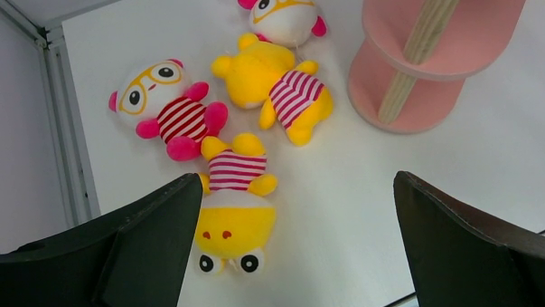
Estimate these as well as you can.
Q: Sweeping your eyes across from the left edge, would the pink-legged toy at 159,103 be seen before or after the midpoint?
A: before
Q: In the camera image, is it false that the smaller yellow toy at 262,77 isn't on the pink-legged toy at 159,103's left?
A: no
